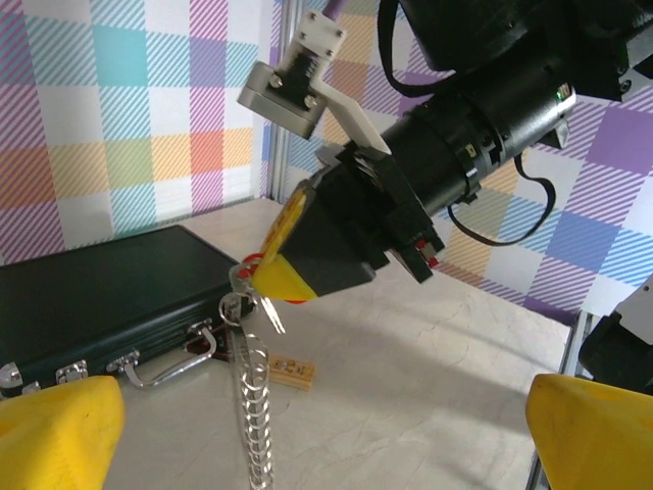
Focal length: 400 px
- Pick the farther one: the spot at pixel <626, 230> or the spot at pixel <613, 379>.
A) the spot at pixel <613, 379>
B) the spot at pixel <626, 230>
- B
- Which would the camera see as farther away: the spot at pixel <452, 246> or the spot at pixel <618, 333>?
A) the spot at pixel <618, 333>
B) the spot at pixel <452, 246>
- B
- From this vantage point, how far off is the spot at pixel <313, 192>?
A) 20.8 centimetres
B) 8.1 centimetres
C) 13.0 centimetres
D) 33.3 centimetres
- A
